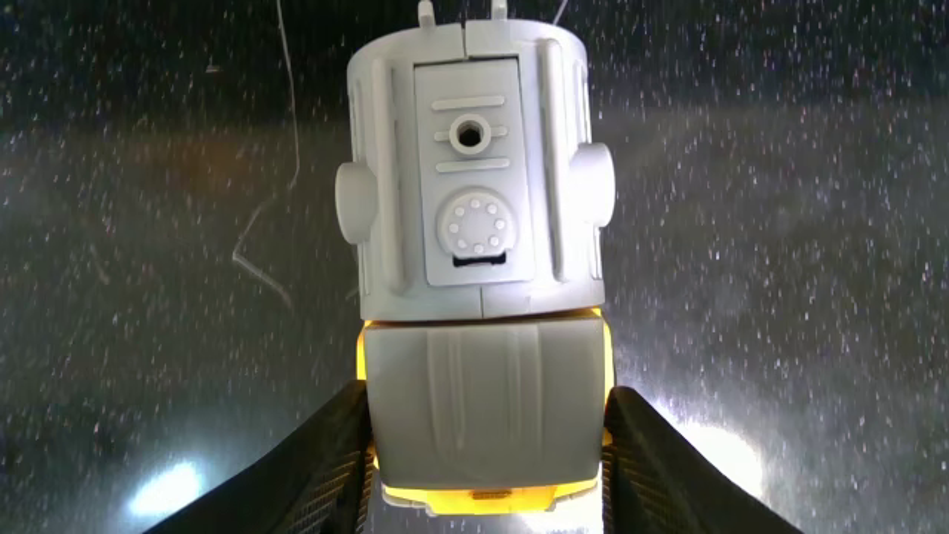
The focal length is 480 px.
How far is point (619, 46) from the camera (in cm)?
15.1
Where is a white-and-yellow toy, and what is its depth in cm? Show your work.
Location: (475, 195)
Opposite edges: (359, 257), (599, 257)
Apparent size = 599 − 359 = 240 px
Real size ≈ 4.1 cm
Distance from the camera = focal length × real size ÷ apparent size = 480 × 4.1 ÷ 240 = 8.2 cm
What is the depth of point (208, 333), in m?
0.148
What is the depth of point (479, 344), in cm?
7.7
